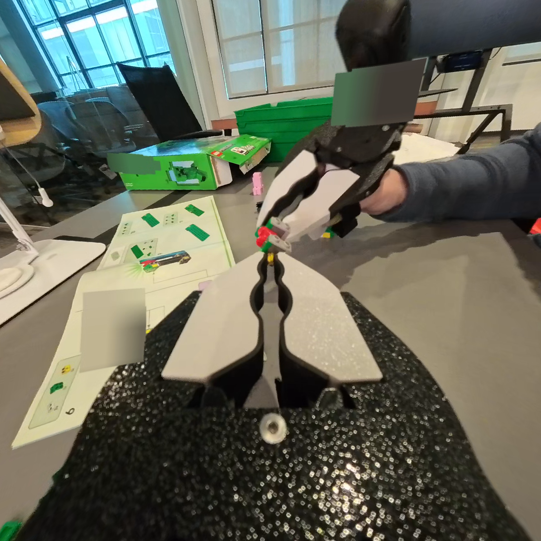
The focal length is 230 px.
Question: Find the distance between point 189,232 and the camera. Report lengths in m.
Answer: I'd say 0.360 m.

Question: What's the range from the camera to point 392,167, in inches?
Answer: 9.4 in from the camera.

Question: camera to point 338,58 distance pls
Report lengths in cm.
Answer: Close to 322.3 cm.

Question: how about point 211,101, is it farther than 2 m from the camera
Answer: Yep

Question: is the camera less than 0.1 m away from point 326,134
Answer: Nope

